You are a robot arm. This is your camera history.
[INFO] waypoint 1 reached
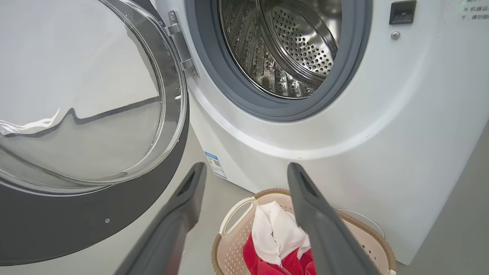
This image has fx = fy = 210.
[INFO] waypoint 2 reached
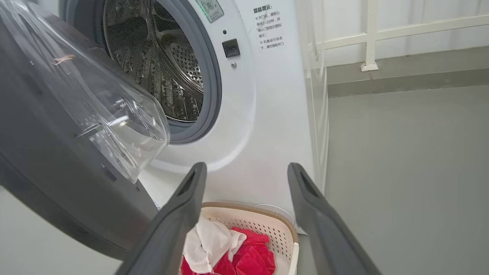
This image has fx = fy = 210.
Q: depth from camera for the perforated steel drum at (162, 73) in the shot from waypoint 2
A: 68.7 cm.
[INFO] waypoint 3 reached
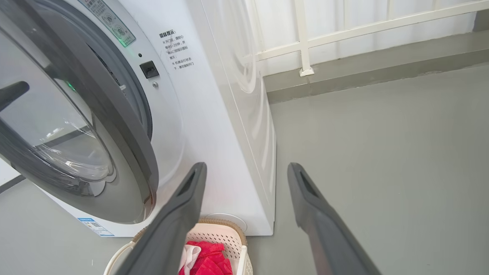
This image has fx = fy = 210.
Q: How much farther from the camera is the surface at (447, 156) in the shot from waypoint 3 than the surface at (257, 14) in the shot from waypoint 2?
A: 33.4 cm.
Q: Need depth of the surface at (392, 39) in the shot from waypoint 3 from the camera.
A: 109.2 cm.
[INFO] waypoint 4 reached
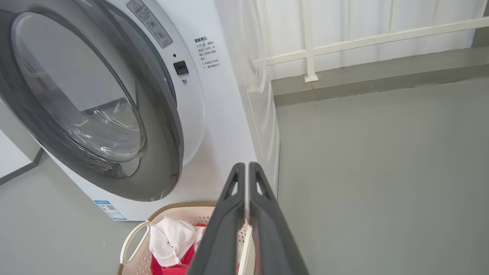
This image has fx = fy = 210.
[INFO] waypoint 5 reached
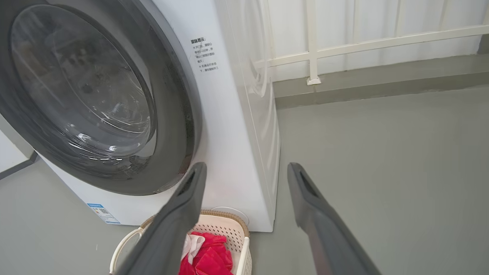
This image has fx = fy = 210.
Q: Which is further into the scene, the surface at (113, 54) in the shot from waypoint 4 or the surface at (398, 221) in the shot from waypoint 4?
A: The surface at (398, 221) in the shot from waypoint 4.
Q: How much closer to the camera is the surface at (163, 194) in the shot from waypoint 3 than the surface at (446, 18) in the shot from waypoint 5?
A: 47.9 cm.
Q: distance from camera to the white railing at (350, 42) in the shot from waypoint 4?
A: 109.1 cm.
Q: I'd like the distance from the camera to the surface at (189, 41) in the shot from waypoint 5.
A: 30.0 cm.
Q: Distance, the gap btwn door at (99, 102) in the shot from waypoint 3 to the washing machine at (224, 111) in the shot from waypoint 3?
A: 16.4 cm.
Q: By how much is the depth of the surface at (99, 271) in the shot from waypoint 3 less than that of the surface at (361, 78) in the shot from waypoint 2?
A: 36.1 cm.
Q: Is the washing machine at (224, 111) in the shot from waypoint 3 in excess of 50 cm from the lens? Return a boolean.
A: False
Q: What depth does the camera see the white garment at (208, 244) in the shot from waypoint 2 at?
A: 43.1 cm.
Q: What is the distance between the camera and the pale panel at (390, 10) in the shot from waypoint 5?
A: 97.4 cm.
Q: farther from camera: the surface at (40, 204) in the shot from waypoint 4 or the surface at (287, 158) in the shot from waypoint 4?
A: The surface at (40, 204) in the shot from waypoint 4.
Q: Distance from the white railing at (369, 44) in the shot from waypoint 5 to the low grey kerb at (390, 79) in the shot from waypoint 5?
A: 21.1 cm.
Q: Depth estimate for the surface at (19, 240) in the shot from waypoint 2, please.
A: 81.9 cm.
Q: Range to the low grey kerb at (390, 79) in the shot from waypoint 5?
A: 102.4 cm.
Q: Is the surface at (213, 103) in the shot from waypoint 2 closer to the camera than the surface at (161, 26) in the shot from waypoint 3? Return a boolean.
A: False
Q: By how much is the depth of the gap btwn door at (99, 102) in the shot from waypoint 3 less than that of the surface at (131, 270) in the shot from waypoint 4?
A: 26.0 cm.
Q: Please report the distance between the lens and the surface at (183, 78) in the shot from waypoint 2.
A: 74.1 cm.
